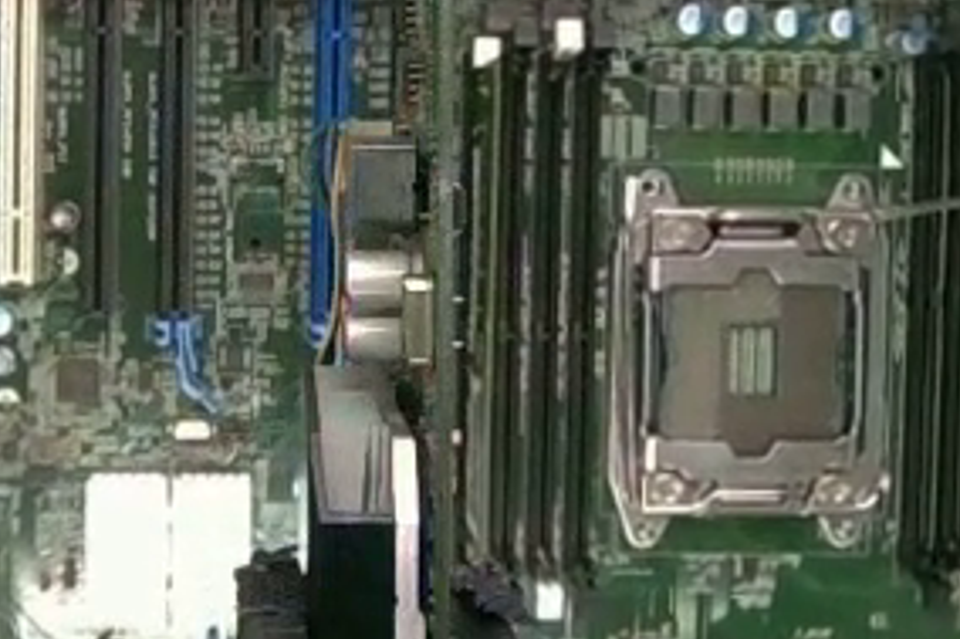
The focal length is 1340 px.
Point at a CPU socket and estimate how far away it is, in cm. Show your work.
Location: (752, 309)
Edges: (748, 207), (748, 512)
Apparent span = 512 - 207 = 305 px
Physical span: about 8.3 cm
Depth = focal length * physical span / apparent span = 1340 * 8.3 / 305 = 36.5 cm
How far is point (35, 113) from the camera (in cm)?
34.7
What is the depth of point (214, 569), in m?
0.354
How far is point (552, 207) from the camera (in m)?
0.359
